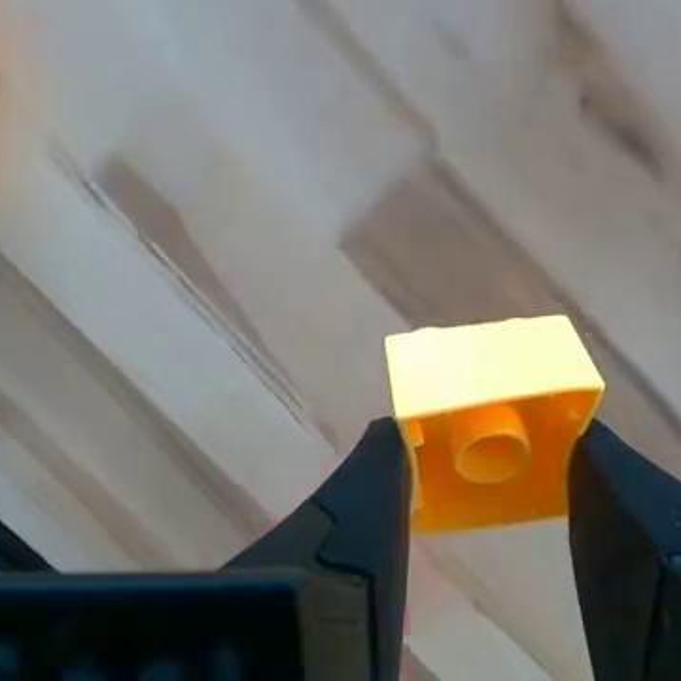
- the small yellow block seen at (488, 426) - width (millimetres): 30
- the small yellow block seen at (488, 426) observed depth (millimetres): 92
